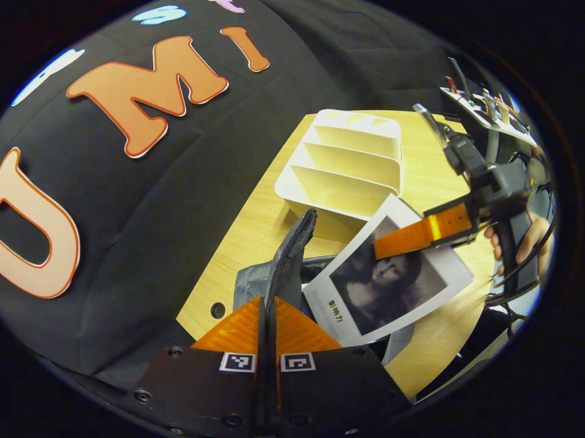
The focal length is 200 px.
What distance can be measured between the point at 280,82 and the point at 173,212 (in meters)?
0.733

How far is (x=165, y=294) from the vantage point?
0.444m

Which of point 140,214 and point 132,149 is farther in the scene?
point 140,214

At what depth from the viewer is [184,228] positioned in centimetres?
46.6

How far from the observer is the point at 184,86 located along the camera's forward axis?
31.6 centimetres

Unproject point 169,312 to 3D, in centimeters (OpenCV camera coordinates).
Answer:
(-38.4, 34.9, 46.4)

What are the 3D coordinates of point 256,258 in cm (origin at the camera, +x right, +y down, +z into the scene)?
(-10.2, 13.3, 55.0)

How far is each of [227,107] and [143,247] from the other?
0.504m

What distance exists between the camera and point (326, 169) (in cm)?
53.2

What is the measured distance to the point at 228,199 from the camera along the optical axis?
23.69 inches

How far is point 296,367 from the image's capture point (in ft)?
0.184

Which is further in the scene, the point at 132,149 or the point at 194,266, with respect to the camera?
the point at 194,266

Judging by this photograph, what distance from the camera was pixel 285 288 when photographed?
0.159 meters

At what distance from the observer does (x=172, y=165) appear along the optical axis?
0.375 metres

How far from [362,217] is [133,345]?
0.762m

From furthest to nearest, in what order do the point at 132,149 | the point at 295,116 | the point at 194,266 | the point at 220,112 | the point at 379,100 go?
the point at 379,100, the point at 295,116, the point at 194,266, the point at 220,112, the point at 132,149

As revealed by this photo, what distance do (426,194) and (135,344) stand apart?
3.356ft

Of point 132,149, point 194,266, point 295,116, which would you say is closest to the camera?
point 132,149

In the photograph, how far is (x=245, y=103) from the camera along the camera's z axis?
529 millimetres

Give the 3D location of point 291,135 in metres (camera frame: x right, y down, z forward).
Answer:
(0.008, -0.439, 0.834)

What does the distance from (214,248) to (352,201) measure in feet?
1.514

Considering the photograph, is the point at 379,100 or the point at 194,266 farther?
the point at 379,100

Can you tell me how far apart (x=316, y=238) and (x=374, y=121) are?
0.436 m
